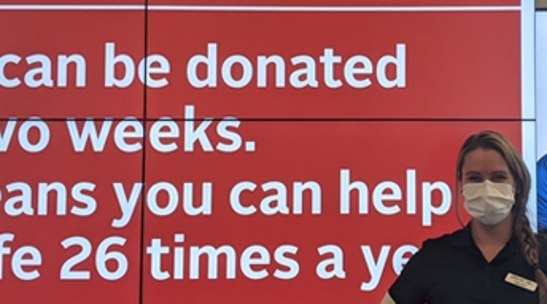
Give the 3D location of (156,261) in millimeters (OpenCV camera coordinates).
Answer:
(-363, 348, 2159)

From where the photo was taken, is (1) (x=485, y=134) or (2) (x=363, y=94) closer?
(1) (x=485, y=134)

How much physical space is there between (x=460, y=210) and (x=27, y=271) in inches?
54.4

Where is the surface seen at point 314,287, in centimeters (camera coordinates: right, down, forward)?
(13, 43, 209)

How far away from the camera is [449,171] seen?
206 centimetres

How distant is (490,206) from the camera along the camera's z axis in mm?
1486

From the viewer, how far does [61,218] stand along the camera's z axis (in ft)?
7.27

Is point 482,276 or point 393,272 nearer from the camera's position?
point 482,276

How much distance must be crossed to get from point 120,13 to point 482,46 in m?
1.18

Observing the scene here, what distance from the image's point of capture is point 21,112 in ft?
7.45

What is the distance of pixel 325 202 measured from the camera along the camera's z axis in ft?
6.95

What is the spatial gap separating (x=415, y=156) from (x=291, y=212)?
0.44 meters

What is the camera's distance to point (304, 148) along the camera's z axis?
7.03 feet

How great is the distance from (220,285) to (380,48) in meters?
0.92

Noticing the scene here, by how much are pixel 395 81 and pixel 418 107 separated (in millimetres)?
114

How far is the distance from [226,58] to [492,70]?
2.82 feet

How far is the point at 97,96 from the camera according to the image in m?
2.24

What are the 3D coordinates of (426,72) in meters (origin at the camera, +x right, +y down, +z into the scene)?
(0.50, -0.26, 2.11)

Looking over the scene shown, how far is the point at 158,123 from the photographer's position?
221 centimetres

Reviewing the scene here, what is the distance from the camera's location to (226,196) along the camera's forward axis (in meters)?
2.16
